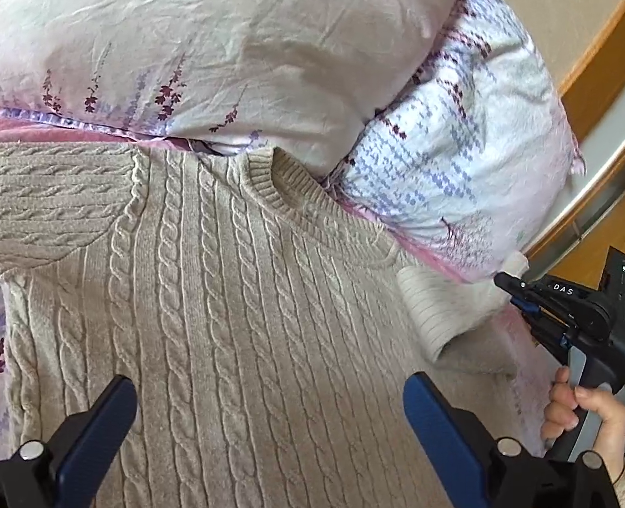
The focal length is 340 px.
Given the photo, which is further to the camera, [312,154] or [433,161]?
[433,161]

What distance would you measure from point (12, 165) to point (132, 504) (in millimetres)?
229

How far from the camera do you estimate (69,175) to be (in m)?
0.193

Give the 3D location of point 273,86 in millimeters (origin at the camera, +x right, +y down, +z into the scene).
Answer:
(-29, -142, 263)

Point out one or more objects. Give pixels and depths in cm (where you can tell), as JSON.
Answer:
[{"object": "sleeve", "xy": [445, 312], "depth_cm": 31.6}, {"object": "beige cable-knit sweater", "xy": [240, 345]}]

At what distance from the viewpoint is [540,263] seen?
4.823 feet

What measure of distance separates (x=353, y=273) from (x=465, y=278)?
292 mm

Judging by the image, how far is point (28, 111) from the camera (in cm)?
20.9

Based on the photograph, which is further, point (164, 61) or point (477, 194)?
point (477, 194)

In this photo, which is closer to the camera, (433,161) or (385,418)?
(385,418)

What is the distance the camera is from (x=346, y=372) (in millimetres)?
228

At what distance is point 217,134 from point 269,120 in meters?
0.049

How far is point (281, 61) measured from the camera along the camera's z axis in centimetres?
25.0

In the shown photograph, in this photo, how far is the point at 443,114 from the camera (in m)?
0.351

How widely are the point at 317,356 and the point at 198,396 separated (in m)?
0.092

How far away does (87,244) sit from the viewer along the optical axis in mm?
169

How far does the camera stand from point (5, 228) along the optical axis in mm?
136

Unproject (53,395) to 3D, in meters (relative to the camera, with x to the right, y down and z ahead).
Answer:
(-0.110, 0.059, 0.106)
